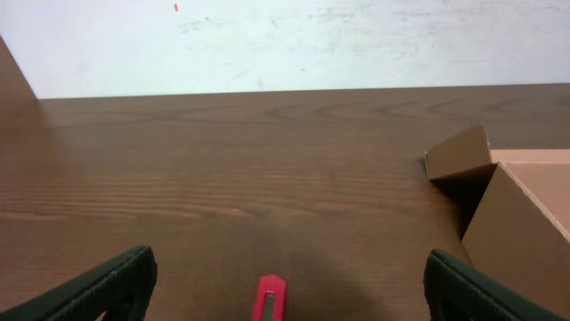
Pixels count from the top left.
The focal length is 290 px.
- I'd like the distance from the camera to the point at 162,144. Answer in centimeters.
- 45.8 centimeters.
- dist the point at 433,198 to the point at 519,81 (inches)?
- 16.7 inches.
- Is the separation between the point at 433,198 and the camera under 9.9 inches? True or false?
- False.
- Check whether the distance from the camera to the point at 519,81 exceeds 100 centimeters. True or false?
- False.
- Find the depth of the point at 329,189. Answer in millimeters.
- 360 millimeters.
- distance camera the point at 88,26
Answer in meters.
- 0.537 meters.
